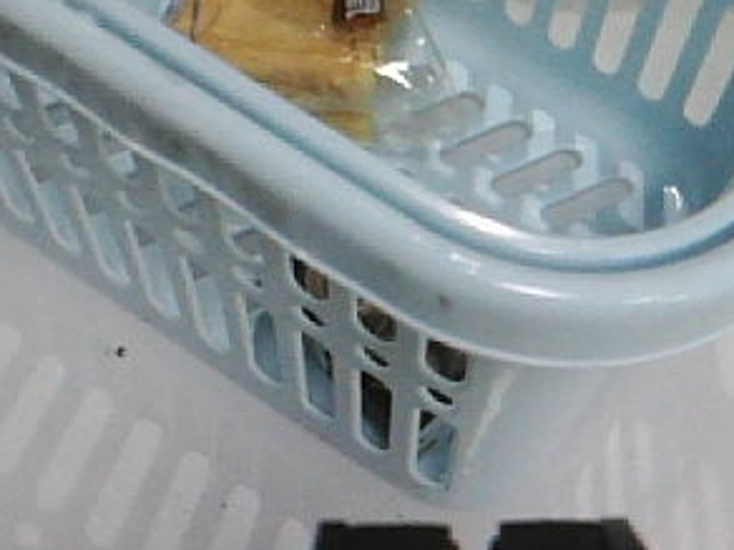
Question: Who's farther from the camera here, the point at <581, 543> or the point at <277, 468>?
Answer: The point at <277, 468>

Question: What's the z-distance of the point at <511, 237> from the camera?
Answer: 21 cm

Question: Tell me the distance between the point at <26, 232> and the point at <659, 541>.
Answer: 23 cm

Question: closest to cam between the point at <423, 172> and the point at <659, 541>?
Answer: The point at <659, 541>

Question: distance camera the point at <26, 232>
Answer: 41 cm

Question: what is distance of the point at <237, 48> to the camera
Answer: 42 cm

